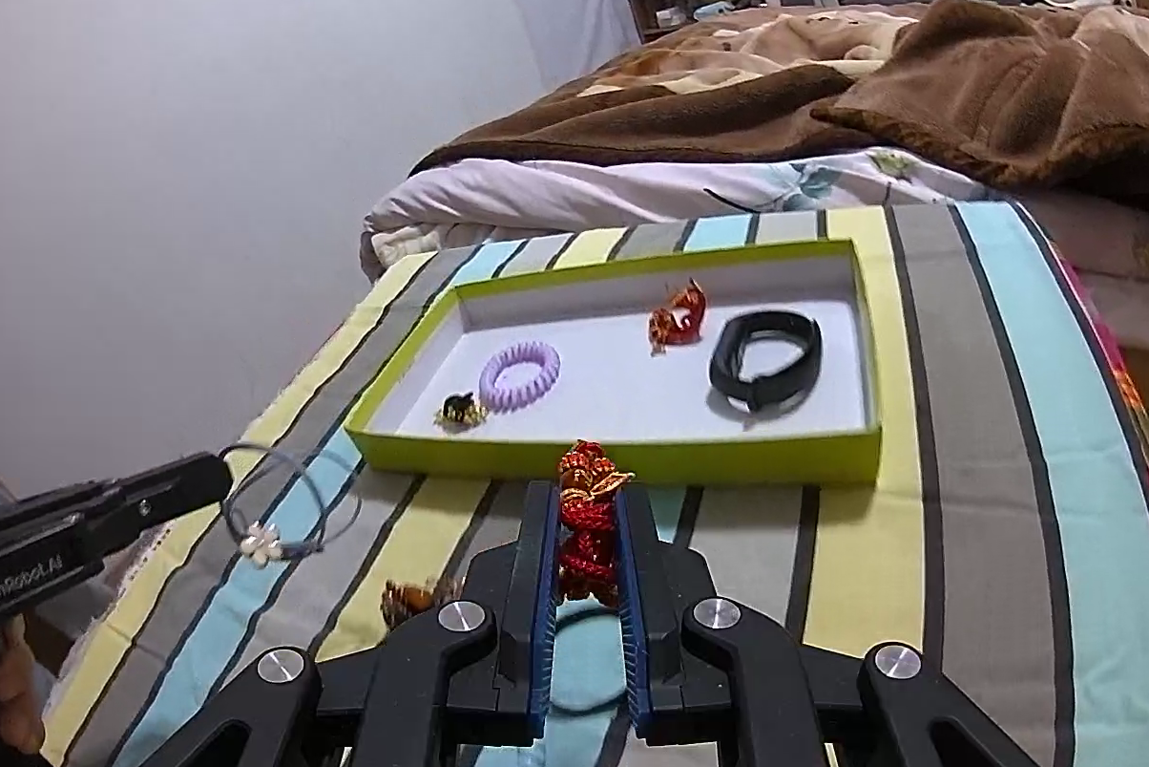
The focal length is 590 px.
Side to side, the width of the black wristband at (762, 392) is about five centimetres.
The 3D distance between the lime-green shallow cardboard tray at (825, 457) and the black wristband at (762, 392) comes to six centimetres.
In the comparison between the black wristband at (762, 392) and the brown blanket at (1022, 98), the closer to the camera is the black wristband.
